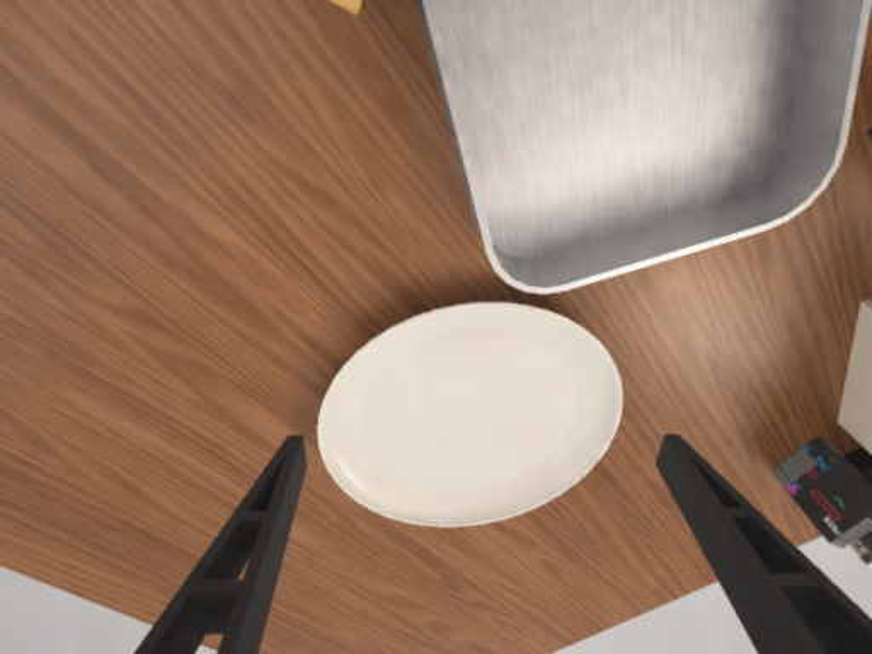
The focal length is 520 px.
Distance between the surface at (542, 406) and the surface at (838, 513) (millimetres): 201
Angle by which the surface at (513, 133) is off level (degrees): 0
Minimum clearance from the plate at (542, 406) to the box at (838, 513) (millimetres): 146
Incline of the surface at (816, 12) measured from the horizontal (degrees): 90
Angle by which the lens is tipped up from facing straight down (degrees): 35
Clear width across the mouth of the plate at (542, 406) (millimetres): 166
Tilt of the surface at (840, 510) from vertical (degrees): 0
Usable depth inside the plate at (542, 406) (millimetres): 11
